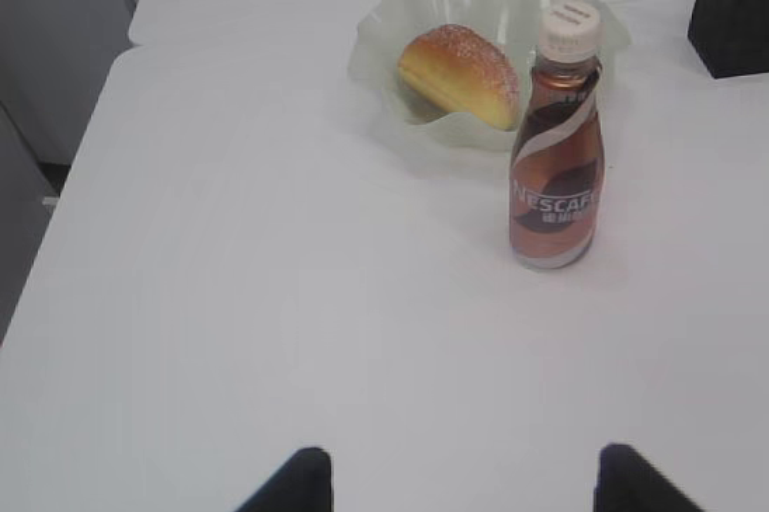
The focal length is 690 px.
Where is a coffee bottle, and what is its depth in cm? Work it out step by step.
Location: (559, 153)
Edges: (519, 133), (601, 137)
Apparent size = √((601 - 519)² + (137 - 133)²) = 82 px
Real size ≈ 4.7 cm
Depth = focal length × real size / apparent size = 690 × 4.7 / 82 = 39.5 cm
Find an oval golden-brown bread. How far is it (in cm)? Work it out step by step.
Location: (446, 63)
Edges: (445, 109), (489, 44)
Apparent size = √((489 - 445)² + (109 - 44)²) = 78 px
Real size ≈ 5.8 cm
Depth = focal length × real size / apparent size = 690 × 5.8 / 78 = 51.3 cm
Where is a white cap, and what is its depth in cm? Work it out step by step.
Location: (569, 28)
Edges: (541, 29), (599, 33)
Apparent size = √((599 - 541)² + (33 - 29)²) = 58 px
Real size ≈ 2.9 cm
Depth = focal length × real size / apparent size = 690 × 2.9 / 58 = 34.5 cm
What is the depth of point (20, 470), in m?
0.40
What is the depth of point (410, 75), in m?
0.55
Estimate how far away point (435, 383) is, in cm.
41.8
